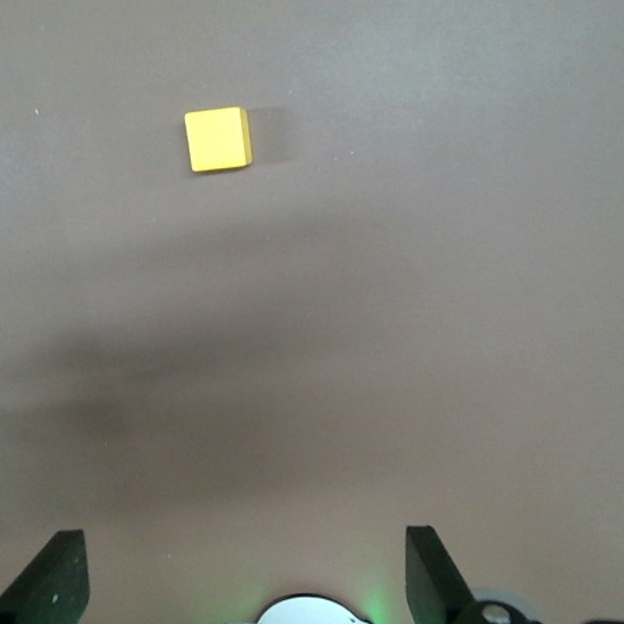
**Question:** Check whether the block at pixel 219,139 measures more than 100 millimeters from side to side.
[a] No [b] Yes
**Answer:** [a]

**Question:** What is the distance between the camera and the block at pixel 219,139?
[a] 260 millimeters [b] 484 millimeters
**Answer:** [b]

